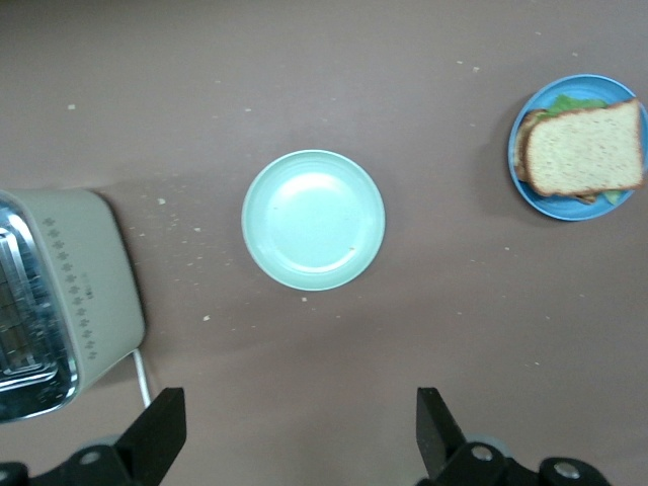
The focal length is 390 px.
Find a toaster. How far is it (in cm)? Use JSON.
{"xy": [71, 309], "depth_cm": 42.3}
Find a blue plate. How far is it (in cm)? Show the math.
Pixel: (314, 210)
Edge pixels: (242, 220), (384, 220)
Span in the image = 384 - 242 = 142 px
Physical span ≈ 20.0 cm
Depth = focal length × physical span / span in the image = 390 × 20.0 / 142 = 54.9 cm
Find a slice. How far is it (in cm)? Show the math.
Pixel: (581, 151)
Edge pixels: (578, 109), (589, 193)
Span in the image = √((589 - 578)² + (193 - 109)²) = 85 px
Physical span ≈ 10.9 cm
Depth = focal length × physical span / span in the image = 390 × 10.9 / 85 = 50.0 cm
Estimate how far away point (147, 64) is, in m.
0.539
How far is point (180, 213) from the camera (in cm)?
56.9
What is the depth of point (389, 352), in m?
0.602
